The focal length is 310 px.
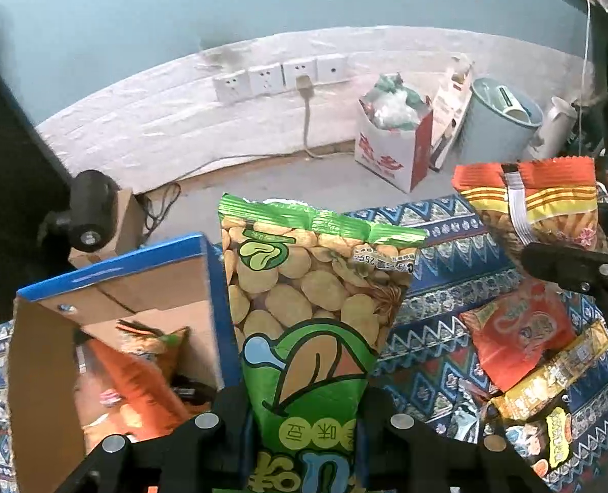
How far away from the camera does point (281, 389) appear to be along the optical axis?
8.0 centimetres

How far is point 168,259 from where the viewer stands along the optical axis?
23.9cm

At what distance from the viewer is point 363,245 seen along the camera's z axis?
0.116 metres

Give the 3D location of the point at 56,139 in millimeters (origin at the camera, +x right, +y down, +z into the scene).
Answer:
(-660, -313, 615)

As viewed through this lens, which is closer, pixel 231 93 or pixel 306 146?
pixel 231 93

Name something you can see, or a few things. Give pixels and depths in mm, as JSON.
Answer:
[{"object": "orange packet", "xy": [130, 381], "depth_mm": 165}, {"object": "patterned cloth", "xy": [447, 264], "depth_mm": 327}, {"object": "green bean-snack packet", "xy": [308, 324], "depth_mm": 90}, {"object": "red-white bag", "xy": [396, 137], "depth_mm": 659}, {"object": "open blue cardboard box", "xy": [209, 264], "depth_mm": 221}, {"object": "pale blue bin", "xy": [498, 116], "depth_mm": 652}]

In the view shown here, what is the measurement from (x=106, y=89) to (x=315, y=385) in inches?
31.83

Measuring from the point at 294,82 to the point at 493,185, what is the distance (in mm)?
721

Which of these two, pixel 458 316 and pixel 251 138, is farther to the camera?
pixel 251 138

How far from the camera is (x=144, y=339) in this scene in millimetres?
257

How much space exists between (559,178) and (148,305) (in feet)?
1.140

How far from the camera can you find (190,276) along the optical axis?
267 millimetres

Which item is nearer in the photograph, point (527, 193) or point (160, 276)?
point (527, 193)

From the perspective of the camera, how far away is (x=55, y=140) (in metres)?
0.615

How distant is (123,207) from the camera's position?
77.0 cm

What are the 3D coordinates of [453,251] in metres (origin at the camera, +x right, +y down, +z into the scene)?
(0.172, 0.003, 0.332)

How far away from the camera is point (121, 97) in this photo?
2.001 feet

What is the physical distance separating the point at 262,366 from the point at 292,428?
0.020 metres
